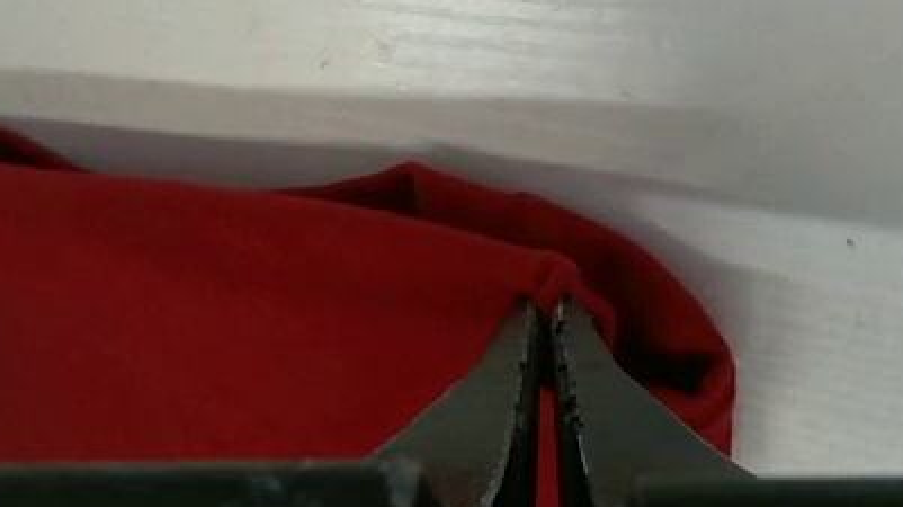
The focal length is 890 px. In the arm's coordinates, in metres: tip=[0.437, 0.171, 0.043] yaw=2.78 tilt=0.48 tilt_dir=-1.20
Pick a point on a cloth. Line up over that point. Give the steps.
Cloth: at (28, 307)
Where the gripper would land: (597, 215)
Offset right in the picture ≈ -0.150 m
Offset up in the picture ≈ -0.052 m
Picture right, in the arm's axes = (cos(yaw), sin(yaw)) = (cos(2.78), sin(2.78)) = (-0.935, 0.354)
Picture up, in the arm's axes = (-sin(yaw), cos(yaw)) = (-0.354, -0.935)
Move = offset right * picture right + offset up * picture up = -0.150 * (-0.935, 0.354) + (-0.052) * (-0.354, -0.935) = (0.159, -0.004) m
New position = tip + move = (0.437, 0.171) + (0.159, -0.004) = (0.596, 0.167) m
Distance to move = sqrt(0.159^2 + (-0.004)^2) = 0.159 m
Lined up already (within 0.02 m)? 0.159 >= 0.02, so no
